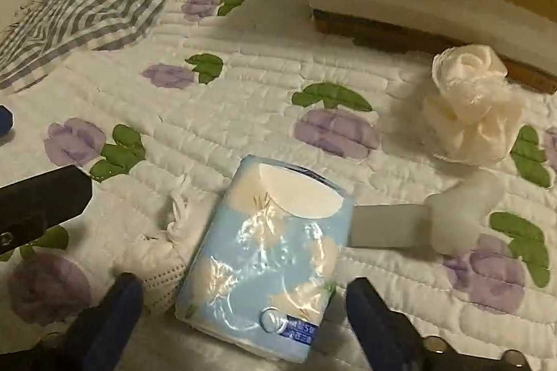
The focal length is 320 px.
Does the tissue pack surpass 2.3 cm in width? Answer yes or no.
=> Yes
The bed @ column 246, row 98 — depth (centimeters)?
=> The distance from the camera to the bed is 20.5 cm.
